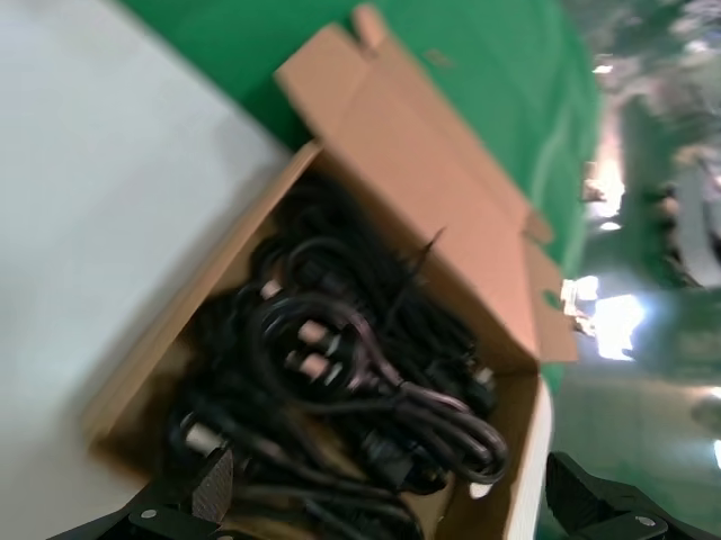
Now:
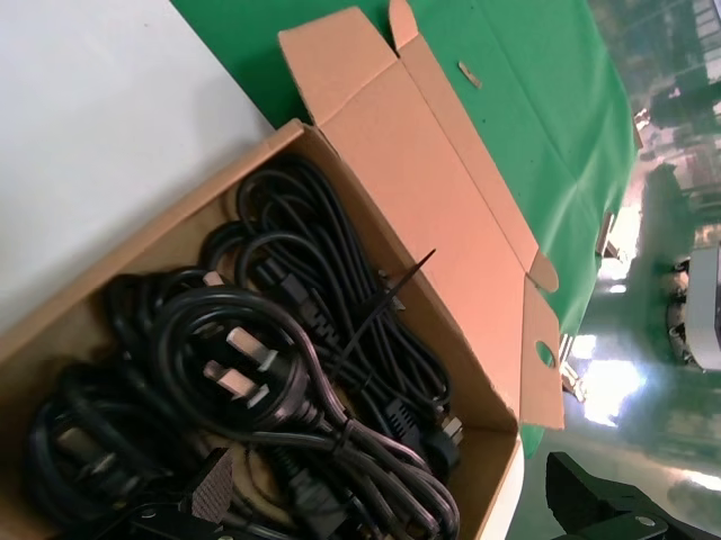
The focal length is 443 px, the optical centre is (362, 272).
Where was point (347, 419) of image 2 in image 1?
[400, 382]
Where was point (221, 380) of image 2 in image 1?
[301, 366]
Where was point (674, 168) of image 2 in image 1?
[642, 96]
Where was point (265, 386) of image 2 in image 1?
[338, 364]
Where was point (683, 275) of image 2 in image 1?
[669, 200]
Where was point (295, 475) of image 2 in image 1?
[366, 435]
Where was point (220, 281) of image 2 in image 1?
[276, 289]
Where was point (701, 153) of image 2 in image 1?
[666, 76]
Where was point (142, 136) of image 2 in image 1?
[183, 180]
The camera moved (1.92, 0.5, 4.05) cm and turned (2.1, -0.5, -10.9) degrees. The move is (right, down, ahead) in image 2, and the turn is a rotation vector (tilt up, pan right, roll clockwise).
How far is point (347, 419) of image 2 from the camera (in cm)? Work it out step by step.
Same point in image 1: (400, 382)
Lens distortion: small
Corrected for the turn = (400, 382) rotated by (-2.1, 0.5, 10.9) degrees = (381, 405)
Parallax in x = 381 − 347 = 34 px
Pixels from centre = 381 − 362 = 19 px
Depth = (focal length × move right − pixels from centre × move ahead) ÷ parallax = (443 × 1.92 − 19 × 4.05) ÷ 34 = (850.56 − 76.95) ÷ 34 = 773.61 ÷ 34 = 22.8 cm
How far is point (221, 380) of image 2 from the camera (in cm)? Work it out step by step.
Same point in image 1: (301, 366)
Lens distortion: small
Corrected for the turn = (301, 366) rotated by (-2.1, 0.5, 10.9) degrees = (286, 370)
Parallax in x = 286 − 221 = 65 px
Pixels from centre = 286 − 362 = -76 px
Depth = (focal length × move right − pixels from centre × move ahead) ÷ parallax = (443 × 1.92 − (-76) × 4.05) ÷ 65 = (850.56 − (-307.8)) ÷ 65 = 1158.36 ÷ 65 = 17.8 cm
